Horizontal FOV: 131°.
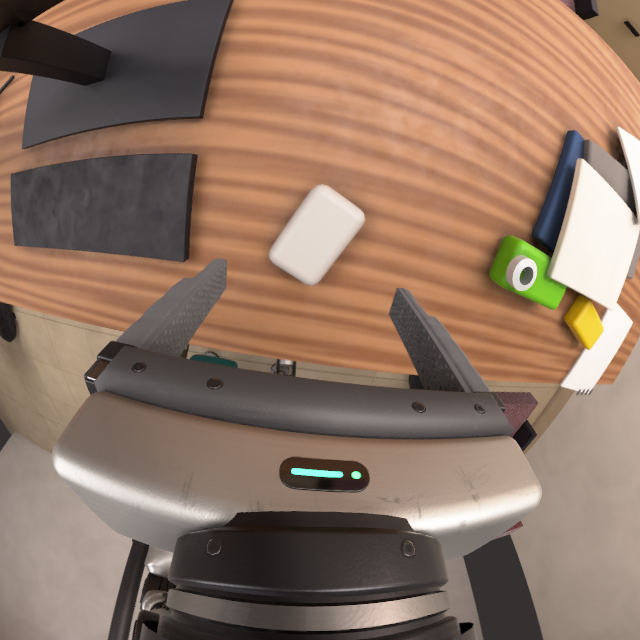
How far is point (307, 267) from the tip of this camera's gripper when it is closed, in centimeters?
19.8

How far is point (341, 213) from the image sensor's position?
0.36 meters

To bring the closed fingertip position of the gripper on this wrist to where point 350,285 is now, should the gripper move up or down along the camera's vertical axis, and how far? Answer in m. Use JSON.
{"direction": "up", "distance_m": 0.031}

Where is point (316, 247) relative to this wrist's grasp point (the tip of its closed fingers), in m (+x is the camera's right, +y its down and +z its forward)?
(0.002, -0.077, 0.177)

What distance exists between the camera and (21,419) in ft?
6.29

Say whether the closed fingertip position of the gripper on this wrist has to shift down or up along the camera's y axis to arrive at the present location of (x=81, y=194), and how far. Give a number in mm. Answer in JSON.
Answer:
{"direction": "up", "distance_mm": 194}

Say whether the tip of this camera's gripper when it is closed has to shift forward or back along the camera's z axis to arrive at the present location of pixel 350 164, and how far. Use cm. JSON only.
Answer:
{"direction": "forward", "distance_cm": 15.1}

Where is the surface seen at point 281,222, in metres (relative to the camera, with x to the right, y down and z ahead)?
(-0.058, -0.146, 0.397)

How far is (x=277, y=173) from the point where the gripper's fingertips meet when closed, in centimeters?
24.9

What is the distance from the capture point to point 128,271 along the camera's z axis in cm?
42.1

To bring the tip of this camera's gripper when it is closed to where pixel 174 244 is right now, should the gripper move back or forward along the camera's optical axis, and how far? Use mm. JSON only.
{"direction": "forward", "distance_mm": 177}

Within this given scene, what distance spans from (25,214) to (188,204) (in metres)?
0.43

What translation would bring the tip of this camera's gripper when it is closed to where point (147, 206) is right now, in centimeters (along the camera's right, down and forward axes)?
(-26.2, -15.2, 14.4)

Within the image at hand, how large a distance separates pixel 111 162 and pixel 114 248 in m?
0.15

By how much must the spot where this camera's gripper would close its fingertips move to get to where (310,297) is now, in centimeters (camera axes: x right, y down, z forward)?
(-0.9, -1.2, 25.0)

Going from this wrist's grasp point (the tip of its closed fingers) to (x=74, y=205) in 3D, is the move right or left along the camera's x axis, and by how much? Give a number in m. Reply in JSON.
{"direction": "left", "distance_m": 0.433}

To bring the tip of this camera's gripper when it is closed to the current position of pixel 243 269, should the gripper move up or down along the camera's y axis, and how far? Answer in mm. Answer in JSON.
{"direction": "up", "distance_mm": 56}

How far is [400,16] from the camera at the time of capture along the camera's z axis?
0.23 meters

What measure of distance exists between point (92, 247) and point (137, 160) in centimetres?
18.2

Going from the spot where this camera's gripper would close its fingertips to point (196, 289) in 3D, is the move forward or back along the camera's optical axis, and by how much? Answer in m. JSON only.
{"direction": "back", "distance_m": 0.064}
